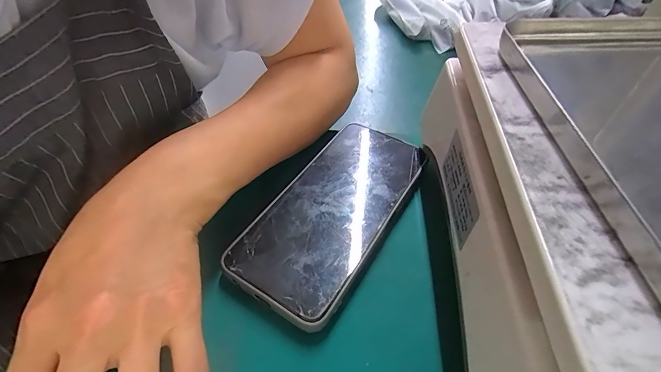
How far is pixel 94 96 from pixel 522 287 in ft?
0.783

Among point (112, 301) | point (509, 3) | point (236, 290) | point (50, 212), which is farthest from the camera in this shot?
point (509, 3)

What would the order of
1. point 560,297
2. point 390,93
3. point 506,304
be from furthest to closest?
1. point 390,93
2. point 506,304
3. point 560,297

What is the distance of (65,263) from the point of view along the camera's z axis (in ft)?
0.540

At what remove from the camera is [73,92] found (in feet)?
0.655

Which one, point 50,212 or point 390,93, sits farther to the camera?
point 390,93

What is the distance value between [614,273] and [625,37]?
129 mm

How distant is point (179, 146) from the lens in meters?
0.206

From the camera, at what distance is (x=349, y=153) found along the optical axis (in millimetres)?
279

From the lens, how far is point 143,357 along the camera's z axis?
160mm

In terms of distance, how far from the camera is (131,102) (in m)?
0.231

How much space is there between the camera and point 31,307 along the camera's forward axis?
15.5cm

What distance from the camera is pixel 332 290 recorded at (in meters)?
0.206

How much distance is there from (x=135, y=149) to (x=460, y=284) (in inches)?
9.33

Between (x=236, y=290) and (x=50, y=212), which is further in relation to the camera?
(x=50, y=212)

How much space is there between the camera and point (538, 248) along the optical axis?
0.336 feet

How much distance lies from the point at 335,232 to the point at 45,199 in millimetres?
200

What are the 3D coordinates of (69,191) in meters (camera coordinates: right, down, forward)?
(-0.177, 0.004, 0.244)

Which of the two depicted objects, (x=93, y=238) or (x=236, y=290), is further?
(x=236, y=290)

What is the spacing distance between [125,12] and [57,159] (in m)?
0.101

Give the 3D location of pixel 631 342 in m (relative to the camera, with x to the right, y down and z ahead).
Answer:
(0.070, 0.037, 0.084)

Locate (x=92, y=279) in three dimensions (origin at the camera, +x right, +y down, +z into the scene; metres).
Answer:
(-0.107, 0.042, 0.162)

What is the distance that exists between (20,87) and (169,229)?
101mm
